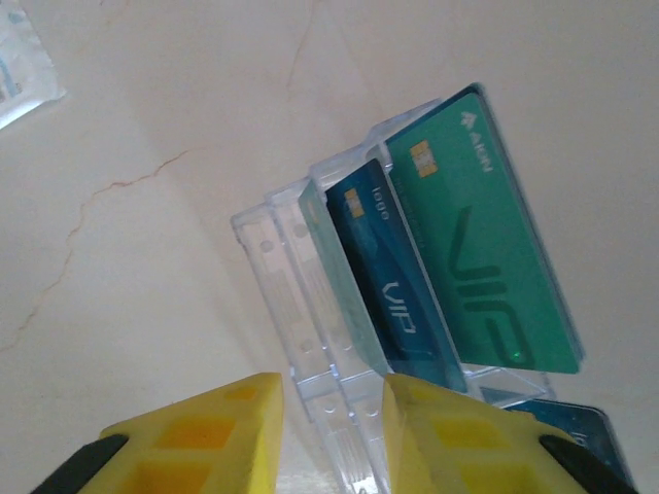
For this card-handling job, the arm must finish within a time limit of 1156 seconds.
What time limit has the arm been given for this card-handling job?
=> The time limit is 1156 seconds.
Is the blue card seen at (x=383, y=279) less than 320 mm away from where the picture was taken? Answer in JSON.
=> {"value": true}
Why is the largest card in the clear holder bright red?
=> It isn't red; the largest card in the holder is green.
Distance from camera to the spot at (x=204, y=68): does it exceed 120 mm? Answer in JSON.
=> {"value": true}
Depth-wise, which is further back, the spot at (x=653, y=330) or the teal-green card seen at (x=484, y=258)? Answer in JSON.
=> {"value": "spot at (x=653, y=330)"}
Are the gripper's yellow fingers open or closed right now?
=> The gripper is open, with a clear gap between its two fingers.
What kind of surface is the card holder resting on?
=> It rests on a pale, off-white surface with thin brownish crack-like lines.
